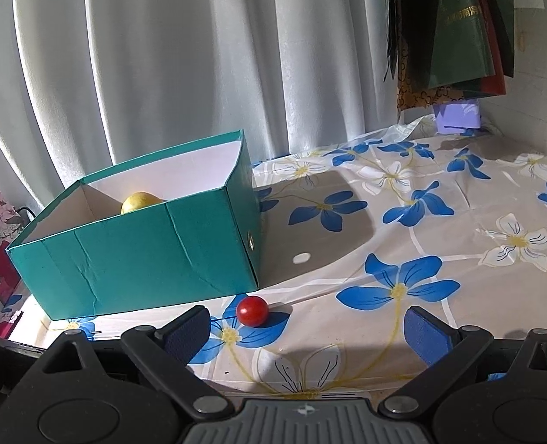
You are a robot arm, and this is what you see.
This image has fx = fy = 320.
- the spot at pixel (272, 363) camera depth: 23.1 cm
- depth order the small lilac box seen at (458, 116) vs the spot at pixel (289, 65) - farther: the spot at pixel (289, 65)
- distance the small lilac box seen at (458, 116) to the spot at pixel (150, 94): 51.0 cm
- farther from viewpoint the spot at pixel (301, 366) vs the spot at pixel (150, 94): the spot at pixel (150, 94)
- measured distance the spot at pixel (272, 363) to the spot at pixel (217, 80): 49.6 cm
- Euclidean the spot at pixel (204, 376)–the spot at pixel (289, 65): 51.4 cm
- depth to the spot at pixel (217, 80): 55.0 cm
